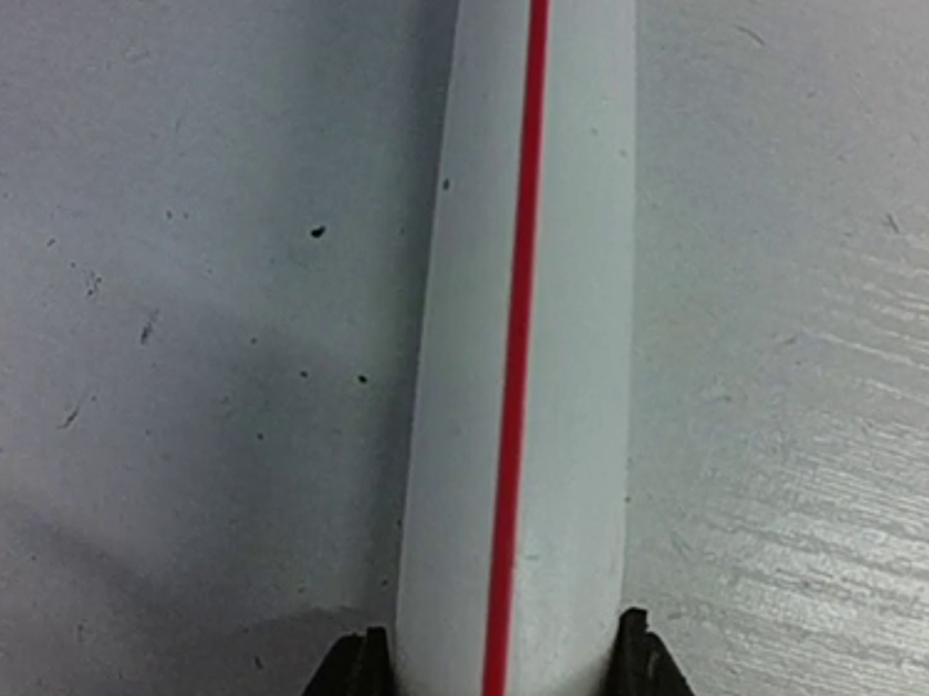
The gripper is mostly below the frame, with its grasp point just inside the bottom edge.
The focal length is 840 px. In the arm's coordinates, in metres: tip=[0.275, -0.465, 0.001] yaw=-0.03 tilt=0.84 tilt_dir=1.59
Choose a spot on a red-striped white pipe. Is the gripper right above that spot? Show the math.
Red-striped white pipe: pixel (509, 600)
Spot straight below the gripper: (504, 664)
Offset right in the image: about 0.001 m
Offset up in the image: about 0.008 m
Image right, in the arm's axes = (cos(yaw), sin(yaw)) = (cos(-0.03), sin(-0.03)) = (1.000, -0.030)
Image up, in the arm's axes = (-sin(yaw), cos(yaw)) = (0.030, 1.000)
Move = offset right * image right + offset up * image up = 0.001 * (1.000, -0.030) + 0.008 * (0.030, 1.000) = (0.001, 0.008) m
Target = tip + move = (0.275, -0.465) + (0.001, 0.008) = (0.276, -0.457) m
Distance to move = sqrt(0.001^2 + 0.008^2) = 0.008 m
Lined up (within 0.02 m)? 0.008 < 0.02, so yes
